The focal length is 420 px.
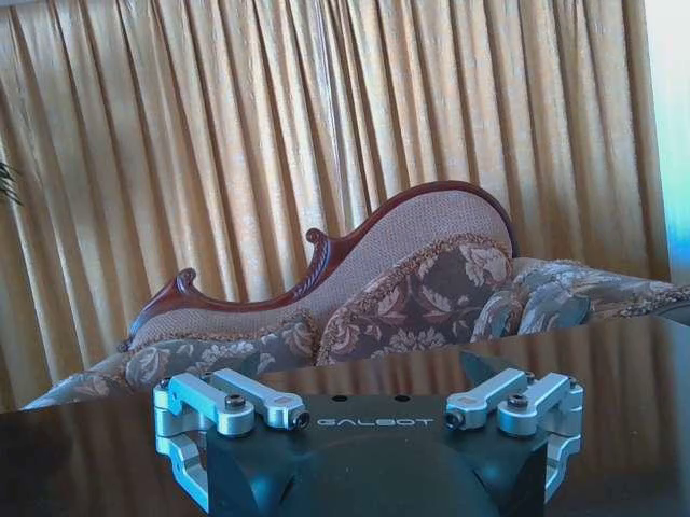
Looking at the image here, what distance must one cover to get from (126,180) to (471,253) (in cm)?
184.5

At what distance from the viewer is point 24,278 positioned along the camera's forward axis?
2.31m

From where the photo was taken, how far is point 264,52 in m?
2.19

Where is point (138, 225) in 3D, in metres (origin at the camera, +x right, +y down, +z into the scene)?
(-1.104, -0.196, 2.296)

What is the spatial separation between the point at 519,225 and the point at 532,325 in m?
1.41

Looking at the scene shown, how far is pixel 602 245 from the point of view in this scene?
227.5 centimetres

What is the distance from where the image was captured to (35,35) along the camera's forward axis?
2.18m

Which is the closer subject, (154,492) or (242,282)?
(154,492)

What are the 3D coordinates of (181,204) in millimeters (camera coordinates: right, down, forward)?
(-858, -310, 2274)

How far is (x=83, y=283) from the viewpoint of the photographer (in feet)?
7.58

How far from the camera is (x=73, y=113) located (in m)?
2.22

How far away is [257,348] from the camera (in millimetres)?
1519

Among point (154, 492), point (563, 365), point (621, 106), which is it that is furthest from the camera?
point (621, 106)

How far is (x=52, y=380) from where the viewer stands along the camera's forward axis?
2.33 metres

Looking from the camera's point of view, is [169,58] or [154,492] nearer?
[154,492]

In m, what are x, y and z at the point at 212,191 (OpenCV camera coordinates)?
(-0.683, -0.377, 2.258)

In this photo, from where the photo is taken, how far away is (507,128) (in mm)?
2233

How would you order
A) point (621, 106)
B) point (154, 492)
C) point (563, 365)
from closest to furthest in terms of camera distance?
1. point (154, 492)
2. point (563, 365)
3. point (621, 106)

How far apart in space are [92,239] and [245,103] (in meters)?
1.12

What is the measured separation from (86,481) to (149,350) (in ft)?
4.07

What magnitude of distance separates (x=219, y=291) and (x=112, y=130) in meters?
1.03

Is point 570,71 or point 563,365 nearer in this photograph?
point 563,365

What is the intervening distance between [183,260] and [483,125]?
1772mm
